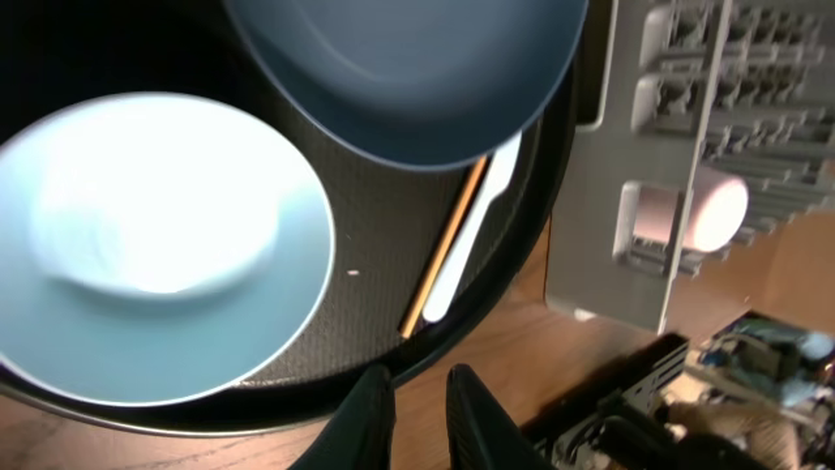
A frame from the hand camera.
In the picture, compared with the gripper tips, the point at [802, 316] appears higher.
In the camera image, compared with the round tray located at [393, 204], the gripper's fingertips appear lower.
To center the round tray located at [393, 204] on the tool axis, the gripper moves 1.6 cm left and 2.4 cm down.
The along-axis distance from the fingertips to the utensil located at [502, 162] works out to 21.4 cm.
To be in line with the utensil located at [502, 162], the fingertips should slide 5.7 cm right.
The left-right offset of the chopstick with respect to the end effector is 0.7 cm left.
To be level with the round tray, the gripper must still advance 16.9 cm.
